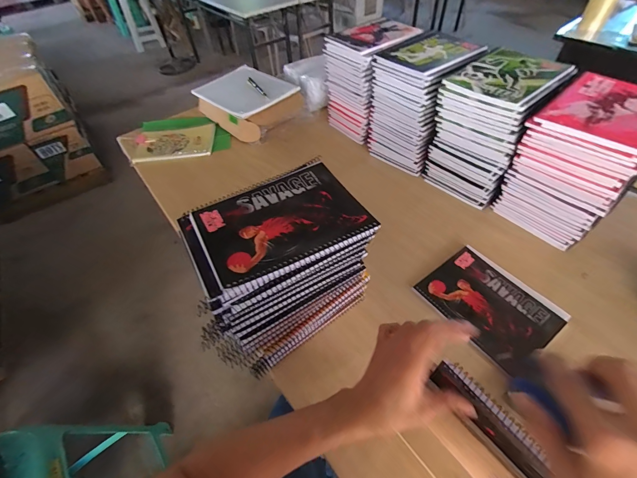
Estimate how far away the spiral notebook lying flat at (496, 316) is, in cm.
51.7
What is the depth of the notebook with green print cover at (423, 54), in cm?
66.1
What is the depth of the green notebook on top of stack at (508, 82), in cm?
57.4
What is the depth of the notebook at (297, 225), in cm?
38.0
